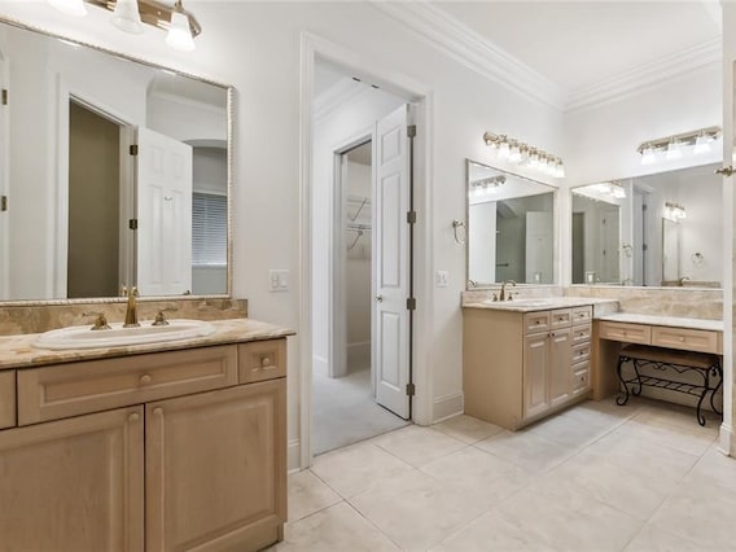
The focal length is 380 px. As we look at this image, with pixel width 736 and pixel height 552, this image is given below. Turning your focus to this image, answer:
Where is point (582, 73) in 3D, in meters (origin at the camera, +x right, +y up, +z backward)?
(1.97, 1.86, -3.44)

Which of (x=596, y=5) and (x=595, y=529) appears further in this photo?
(x=596, y=5)

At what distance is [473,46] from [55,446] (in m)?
3.44

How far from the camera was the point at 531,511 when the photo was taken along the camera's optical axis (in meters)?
1.75

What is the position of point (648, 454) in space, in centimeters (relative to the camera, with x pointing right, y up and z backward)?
(173, -110, -230)

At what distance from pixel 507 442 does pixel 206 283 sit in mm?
2088

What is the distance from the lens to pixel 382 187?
126 inches

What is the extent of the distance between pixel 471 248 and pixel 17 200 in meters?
2.68

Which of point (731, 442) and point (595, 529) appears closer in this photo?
point (595, 529)

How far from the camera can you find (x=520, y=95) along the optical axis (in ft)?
11.5

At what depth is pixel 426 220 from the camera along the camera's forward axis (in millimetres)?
2782

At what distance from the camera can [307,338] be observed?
2210 mm

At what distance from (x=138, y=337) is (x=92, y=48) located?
4.20 feet

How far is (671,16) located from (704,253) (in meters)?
1.83

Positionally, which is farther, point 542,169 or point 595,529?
point 542,169

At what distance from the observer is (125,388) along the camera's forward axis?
49.4 inches

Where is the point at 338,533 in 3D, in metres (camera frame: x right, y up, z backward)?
(-0.12, -1.10, -1.64)

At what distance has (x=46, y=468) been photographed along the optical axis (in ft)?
3.75

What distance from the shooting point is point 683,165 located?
3172 millimetres

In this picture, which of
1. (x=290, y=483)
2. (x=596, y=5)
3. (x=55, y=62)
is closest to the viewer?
(x=55, y=62)

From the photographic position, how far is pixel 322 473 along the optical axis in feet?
7.02

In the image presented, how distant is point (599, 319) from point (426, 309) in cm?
162

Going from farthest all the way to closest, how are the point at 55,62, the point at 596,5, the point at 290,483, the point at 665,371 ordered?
the point at 665,371 > the point at 596,5 > the point at 290,483 > the point at 55,62
